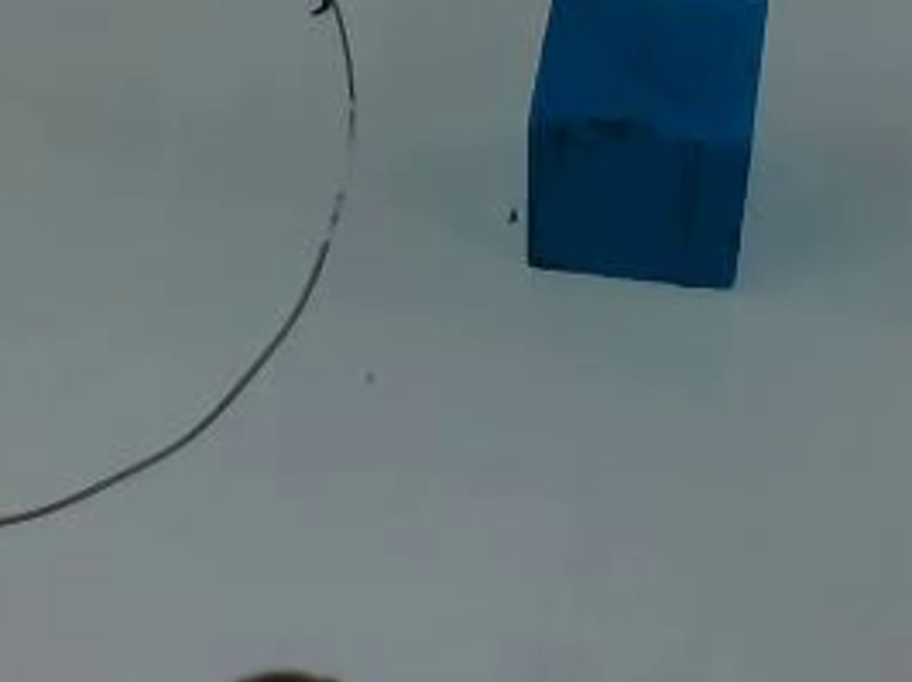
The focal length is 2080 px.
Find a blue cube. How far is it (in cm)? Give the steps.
Pixel: (649, 63)
Edges: (533, 117), (752, 140)
Apparent span = √((752 - 533)² + (140 - 117)²) = 220 px
True span ≈ 4.6 cm
Distance = focal length × true span / apparent span = 2080 × 4.6 / 220 = 43.5 cm
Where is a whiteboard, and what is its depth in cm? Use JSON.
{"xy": [649, 567], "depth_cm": 43.0}
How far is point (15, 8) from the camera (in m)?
0.56
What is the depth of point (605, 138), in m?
0.45
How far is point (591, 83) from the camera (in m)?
0.45
